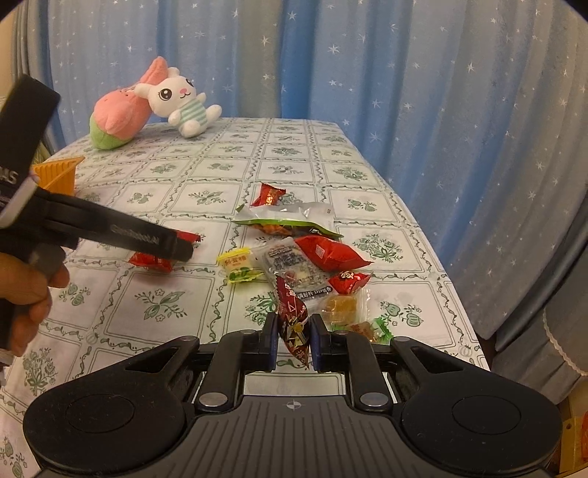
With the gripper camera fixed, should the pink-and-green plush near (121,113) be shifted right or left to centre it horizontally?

Right.

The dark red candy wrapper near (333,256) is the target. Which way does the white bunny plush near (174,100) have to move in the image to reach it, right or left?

Right.

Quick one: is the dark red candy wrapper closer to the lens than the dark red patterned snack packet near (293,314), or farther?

Farther.

